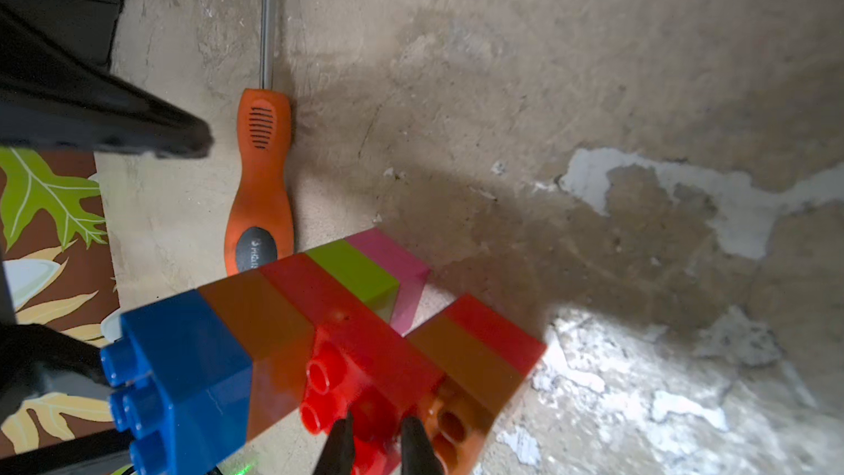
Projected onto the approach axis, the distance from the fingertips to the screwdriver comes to 0.10 metres.
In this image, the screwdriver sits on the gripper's left.
